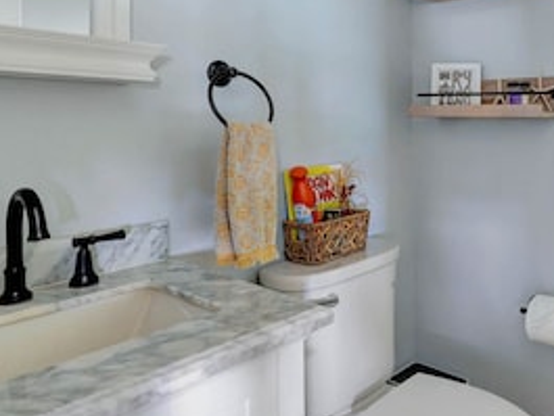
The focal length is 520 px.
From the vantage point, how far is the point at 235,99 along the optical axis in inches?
56.3

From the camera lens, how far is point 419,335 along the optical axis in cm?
191

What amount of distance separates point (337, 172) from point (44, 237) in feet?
2.52

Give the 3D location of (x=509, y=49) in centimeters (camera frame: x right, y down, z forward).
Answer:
(75, -51, 150)

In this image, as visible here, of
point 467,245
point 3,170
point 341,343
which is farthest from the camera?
point 467,245

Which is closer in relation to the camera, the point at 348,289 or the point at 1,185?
the point at 1,185

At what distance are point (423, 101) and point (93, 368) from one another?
1.36 metres

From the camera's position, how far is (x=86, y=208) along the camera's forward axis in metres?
1.25

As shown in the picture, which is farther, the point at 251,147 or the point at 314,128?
the point at 314,128

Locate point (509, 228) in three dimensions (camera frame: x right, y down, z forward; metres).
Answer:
(0.77, 0.08, 1.58)

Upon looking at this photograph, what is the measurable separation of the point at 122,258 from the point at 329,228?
48cm

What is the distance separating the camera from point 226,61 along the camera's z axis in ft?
4.61

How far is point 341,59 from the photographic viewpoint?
163 centimetres

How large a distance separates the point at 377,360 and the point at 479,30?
1099 mm

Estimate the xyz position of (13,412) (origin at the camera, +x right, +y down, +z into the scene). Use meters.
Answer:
(-0.28, 0.22, 0.72)

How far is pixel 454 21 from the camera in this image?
165 centimetres

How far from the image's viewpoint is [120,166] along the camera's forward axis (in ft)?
4.22

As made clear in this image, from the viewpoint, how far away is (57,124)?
1.21 metres

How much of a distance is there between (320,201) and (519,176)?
0.65 metres

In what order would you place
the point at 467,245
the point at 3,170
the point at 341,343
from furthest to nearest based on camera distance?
the point at 467,245
the point at 341,343
the point at 3,170

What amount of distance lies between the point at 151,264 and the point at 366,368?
0.63 meters

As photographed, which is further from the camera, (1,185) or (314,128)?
(314,128)

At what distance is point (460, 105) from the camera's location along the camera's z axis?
1573mm
